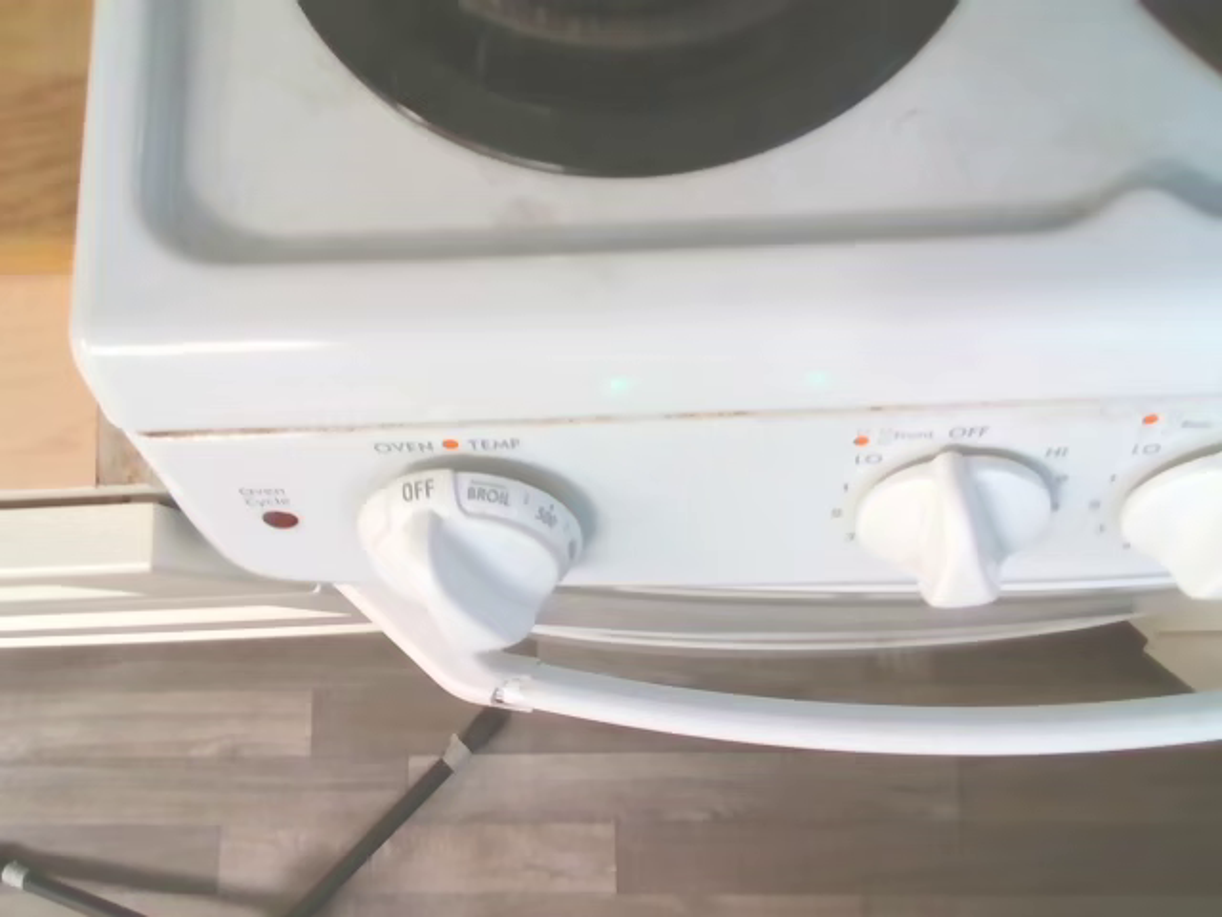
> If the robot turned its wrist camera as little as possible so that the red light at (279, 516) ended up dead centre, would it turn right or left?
left
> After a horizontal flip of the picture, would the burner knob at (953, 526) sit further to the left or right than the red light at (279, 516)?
left
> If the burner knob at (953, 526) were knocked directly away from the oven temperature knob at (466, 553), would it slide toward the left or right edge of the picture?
right
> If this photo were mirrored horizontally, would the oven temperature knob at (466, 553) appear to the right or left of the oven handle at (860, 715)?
right
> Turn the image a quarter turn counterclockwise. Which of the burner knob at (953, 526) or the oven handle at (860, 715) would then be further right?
the oven handle
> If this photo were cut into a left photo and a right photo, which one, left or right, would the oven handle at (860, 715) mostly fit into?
right
